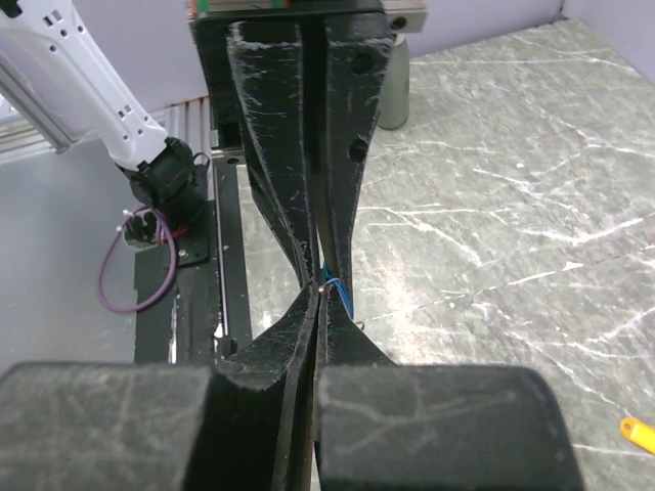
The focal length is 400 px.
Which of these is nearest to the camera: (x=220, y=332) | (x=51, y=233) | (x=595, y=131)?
(x=220, y=332)

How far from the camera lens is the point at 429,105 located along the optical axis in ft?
2.316

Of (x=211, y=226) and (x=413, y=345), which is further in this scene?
(x=211, y=226)

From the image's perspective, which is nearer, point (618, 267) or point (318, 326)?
point (318, 326)

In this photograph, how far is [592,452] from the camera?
0.398 meters

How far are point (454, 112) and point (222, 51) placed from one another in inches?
24.80

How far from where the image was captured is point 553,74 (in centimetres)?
70.8

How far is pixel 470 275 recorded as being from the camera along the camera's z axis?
1.708 feet

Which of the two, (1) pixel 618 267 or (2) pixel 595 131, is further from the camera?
(2) pixel 595 131

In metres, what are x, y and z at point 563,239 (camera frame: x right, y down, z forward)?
(0.302, -0.005, 0.529)

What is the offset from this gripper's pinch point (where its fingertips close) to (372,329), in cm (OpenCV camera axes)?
(5.1, 8.9, 35.0)

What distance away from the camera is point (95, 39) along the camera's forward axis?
681 mm

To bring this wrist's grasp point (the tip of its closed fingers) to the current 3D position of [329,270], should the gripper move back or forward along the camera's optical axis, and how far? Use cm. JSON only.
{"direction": "forward", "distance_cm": 2.5}

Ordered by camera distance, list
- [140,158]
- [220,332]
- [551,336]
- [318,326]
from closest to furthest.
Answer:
[318,326] < [551,336] < [140,158] < [220,332]

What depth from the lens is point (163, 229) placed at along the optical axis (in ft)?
2.039

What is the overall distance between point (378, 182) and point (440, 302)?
218mm

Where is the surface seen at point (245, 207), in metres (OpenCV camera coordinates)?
(-0.143, -0.058, 0.641)

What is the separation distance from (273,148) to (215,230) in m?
0.507

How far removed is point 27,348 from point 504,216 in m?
0.688

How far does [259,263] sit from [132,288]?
0.618 ft

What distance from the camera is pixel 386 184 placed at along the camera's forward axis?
62.3 cm

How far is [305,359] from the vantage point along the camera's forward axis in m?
0.085

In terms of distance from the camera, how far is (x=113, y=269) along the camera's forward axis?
60.3 centimetres

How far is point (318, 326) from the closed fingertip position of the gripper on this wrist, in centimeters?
4.6

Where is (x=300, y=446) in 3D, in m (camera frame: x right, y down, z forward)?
(-0.006, 0.035, 0.070)

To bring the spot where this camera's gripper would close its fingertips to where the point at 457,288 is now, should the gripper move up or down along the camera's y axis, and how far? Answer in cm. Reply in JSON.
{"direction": "down", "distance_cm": 4.0}

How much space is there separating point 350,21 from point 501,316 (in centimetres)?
44.0
